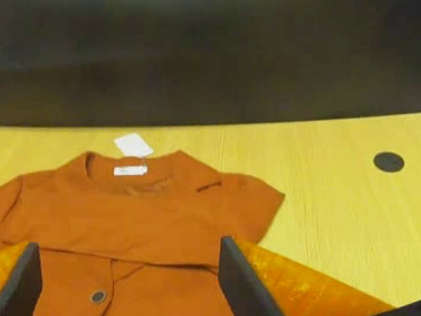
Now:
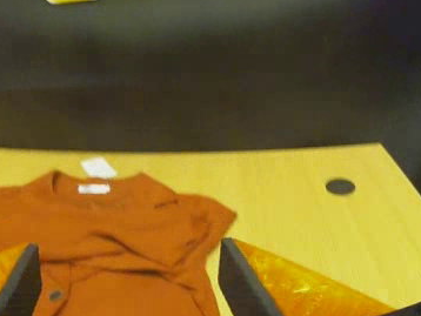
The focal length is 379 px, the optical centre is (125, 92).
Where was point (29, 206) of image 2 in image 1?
[62, 191]
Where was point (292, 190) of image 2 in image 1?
[339, 166]
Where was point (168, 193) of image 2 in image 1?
[210, 173]
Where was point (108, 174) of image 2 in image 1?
[145, 153]
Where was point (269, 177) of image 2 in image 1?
[315, 152]
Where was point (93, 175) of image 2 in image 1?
[129, 155]
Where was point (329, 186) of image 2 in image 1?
[377, 160]
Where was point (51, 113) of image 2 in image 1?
[81, 89]
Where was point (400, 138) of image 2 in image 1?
out of view
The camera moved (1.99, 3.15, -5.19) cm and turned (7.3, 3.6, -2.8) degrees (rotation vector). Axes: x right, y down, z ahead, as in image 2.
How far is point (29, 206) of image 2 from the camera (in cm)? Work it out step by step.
In image 1: (62, 191)
Lens distortion: too large to triangulate
Depth by eye ~ 60.0 cm
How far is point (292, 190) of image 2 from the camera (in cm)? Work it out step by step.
In image 1: (339, 166)
Lens distortion: too large to triangulate
Depth by eye ~ 59.1 cm
